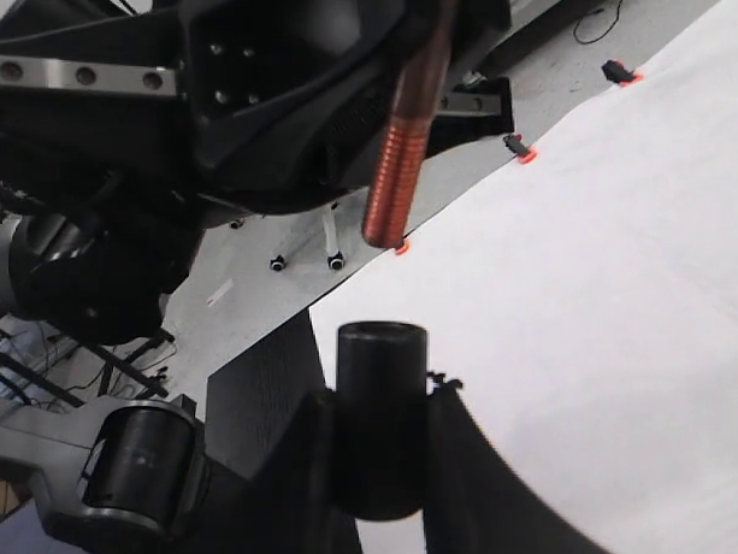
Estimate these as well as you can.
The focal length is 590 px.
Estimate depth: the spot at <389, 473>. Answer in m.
About 0.103m.
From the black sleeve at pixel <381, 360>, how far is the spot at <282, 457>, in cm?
About 2.4cm.
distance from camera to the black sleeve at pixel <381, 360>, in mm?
About 105mm.
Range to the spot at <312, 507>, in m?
About 0.079m.
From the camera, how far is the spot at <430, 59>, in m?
About 0.108m.
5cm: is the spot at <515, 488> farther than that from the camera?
Yes.
